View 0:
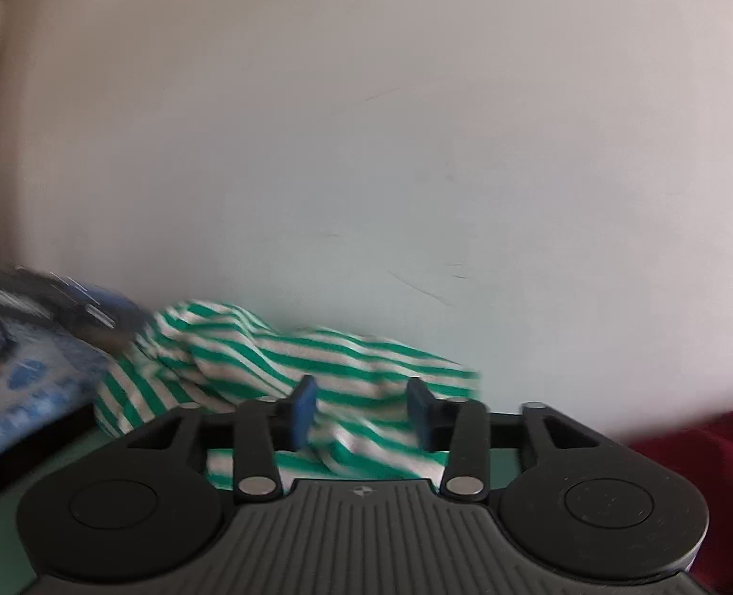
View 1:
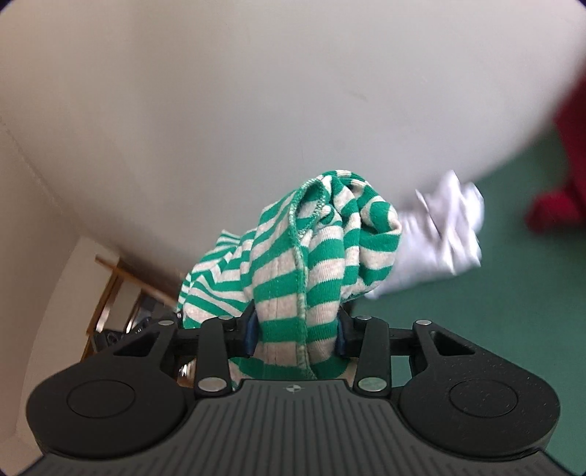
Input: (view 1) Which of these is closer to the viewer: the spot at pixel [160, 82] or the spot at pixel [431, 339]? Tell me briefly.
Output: the spot at pixel [431, 339]
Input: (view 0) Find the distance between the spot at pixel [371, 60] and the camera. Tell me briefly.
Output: Approximately 22.9 cm.
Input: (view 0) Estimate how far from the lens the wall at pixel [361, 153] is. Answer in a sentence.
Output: It's about 25.8 cm away.
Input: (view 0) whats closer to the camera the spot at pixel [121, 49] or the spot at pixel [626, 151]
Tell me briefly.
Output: Going with the spot at pixel [626, 151].
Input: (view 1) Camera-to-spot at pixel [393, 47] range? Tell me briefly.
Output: 25.8 cm.
